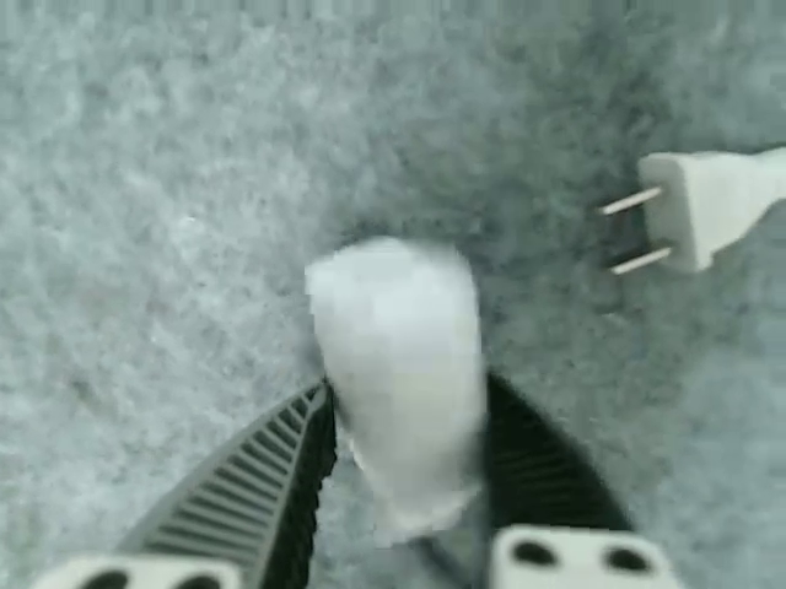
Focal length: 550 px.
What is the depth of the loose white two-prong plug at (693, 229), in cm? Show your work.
True size ≈ 2.3 cm
Edge pixels: (690, 153), (696, 272)
Size in the image = √((696 - 690)² + (272 - 153)²) = 119 px
Distance = focal length × true size / size in the image = 550 × 2.3 / 119 = 10.6 cm
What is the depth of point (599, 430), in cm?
13.6
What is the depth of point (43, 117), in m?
0.10
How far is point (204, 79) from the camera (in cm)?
10.5
